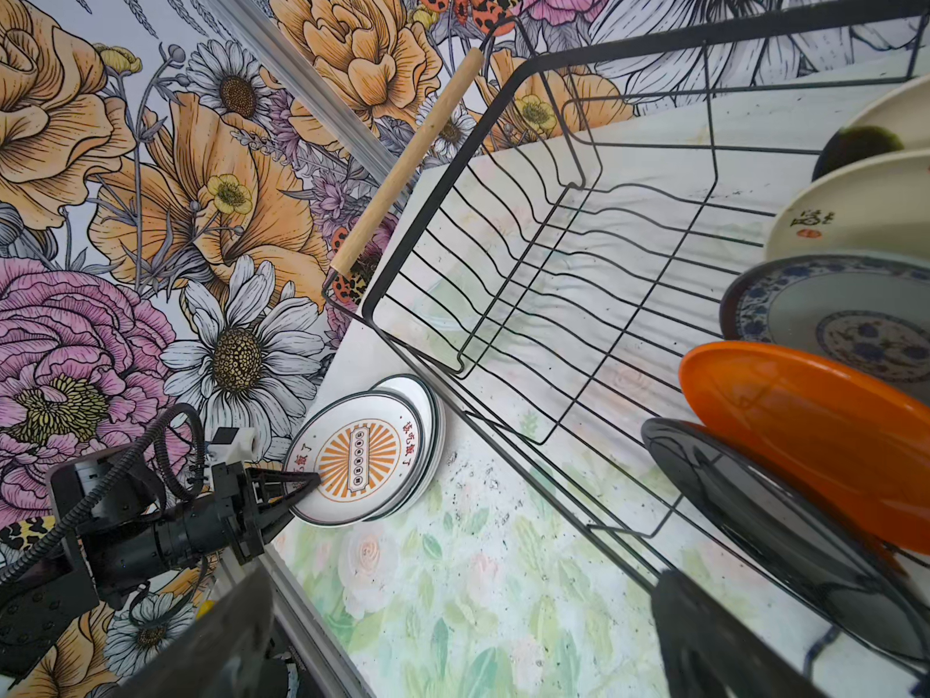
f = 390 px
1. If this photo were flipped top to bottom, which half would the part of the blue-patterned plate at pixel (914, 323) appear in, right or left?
Right.
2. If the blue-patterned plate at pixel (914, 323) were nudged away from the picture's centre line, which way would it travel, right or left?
Right.
